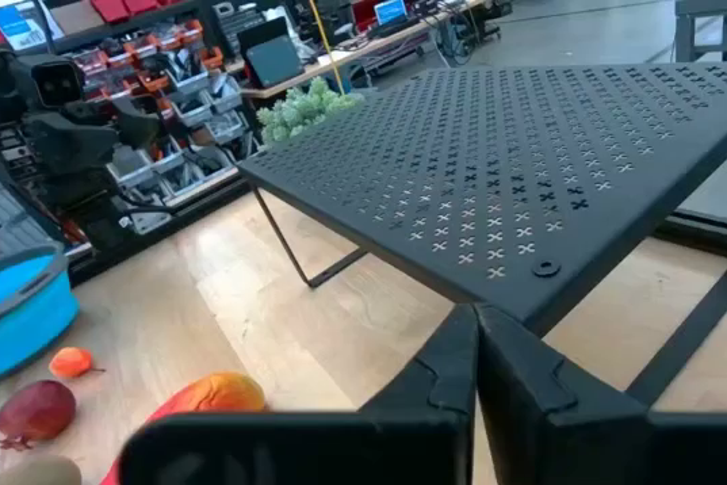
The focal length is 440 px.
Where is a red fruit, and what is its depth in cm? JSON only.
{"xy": [37, 413], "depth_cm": 34.7}
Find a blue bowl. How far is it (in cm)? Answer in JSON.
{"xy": [34, 298], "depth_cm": 46.3}
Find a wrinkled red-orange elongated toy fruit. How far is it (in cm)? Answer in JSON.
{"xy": [226, 392], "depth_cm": 28.2}
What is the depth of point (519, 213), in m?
0.178
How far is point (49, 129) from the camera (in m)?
0.436
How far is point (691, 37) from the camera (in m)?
2.323
